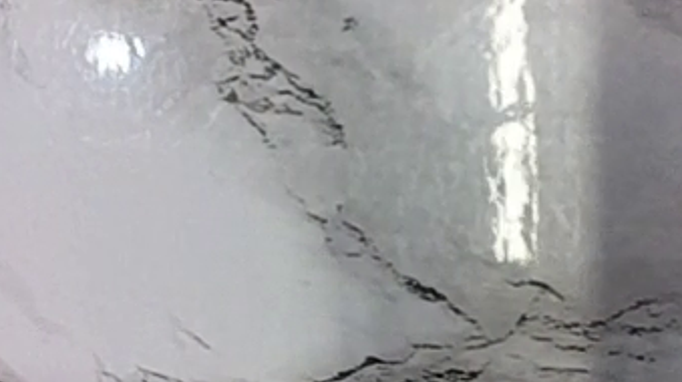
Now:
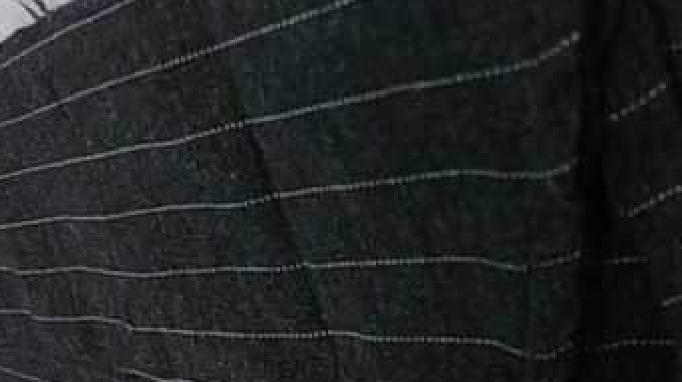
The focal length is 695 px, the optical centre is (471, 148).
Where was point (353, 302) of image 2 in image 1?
out of view
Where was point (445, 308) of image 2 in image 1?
out of view
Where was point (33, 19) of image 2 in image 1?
out of view
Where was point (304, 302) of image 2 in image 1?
out of view
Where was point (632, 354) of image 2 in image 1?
out of view
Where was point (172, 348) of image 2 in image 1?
out of view
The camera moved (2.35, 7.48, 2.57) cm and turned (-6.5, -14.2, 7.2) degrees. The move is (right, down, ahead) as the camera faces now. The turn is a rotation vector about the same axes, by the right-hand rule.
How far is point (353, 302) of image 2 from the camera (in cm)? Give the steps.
In image 1: out of view, so can't triangulate
Estimated depth: about 9.9 cm
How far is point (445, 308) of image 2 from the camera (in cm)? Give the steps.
In image 1: out of view, so can't triangulate
Estimated depth: about 9.2 cm
